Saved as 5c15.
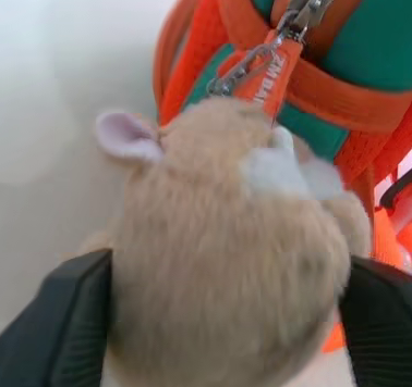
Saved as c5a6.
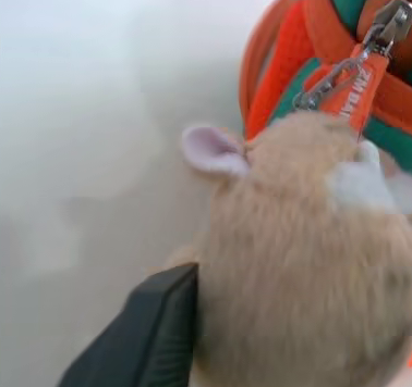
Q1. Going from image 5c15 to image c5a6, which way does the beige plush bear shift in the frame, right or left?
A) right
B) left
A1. A

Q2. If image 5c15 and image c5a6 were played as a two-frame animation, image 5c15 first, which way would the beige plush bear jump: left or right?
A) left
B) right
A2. B

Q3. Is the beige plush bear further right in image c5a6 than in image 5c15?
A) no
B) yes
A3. B

